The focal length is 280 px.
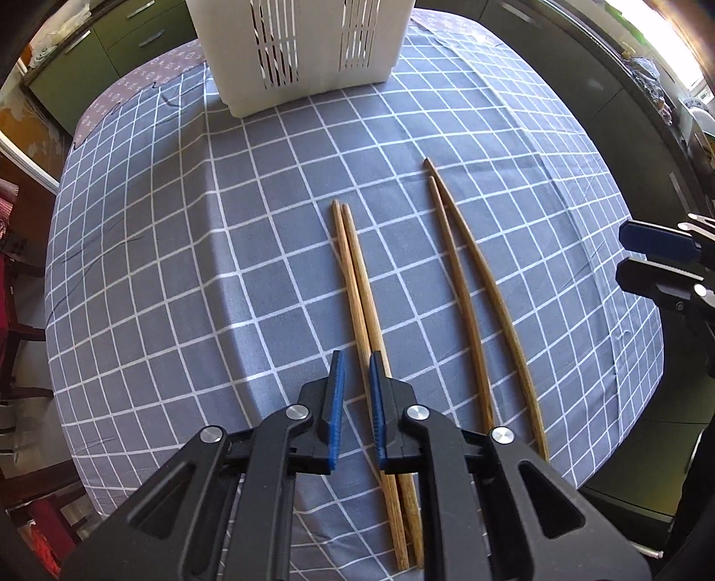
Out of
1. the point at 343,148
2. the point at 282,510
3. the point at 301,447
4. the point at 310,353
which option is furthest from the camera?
the point at 343,148

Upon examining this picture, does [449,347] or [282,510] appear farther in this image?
[449,347]

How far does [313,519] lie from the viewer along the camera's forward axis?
0.372ft

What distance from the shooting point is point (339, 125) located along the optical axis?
0.161 metres

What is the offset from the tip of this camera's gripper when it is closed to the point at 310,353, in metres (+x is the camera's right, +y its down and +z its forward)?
(-0.022, -0.005, 0.002)

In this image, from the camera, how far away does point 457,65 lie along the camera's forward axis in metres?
0.190

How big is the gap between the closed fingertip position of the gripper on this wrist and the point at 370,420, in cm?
3.1

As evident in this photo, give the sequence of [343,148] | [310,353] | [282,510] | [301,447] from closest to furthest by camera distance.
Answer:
[282,510], [301,447], [310,353], [343,148]

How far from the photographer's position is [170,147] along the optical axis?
14.9 centimetres

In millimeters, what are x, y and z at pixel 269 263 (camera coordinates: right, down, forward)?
(-45, -15, 139)

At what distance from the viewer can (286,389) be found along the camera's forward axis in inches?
5.03

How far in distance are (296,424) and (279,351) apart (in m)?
0.063

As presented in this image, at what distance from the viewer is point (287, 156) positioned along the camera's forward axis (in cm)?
15.3

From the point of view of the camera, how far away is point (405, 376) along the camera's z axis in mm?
134

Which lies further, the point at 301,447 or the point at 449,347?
the point at 449,347

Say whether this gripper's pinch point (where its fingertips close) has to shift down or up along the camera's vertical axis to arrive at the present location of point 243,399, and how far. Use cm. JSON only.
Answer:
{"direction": "down", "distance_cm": 1.9}

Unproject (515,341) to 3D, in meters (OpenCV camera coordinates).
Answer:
(0.094, 0.029, 0.139)

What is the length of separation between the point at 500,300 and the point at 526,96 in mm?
243

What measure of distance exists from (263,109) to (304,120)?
34mm

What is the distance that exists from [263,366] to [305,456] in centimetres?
7.2

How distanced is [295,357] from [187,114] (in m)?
0.206

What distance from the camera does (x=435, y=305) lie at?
5.61 inches

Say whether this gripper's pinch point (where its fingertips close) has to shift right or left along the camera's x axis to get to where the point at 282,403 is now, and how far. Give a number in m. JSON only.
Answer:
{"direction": "left", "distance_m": 0.036}

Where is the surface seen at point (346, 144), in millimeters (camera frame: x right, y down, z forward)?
(-5, -95, 158)

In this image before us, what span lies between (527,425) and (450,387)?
6.6 cm

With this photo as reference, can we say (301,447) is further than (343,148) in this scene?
No

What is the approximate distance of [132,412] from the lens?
11.5cm
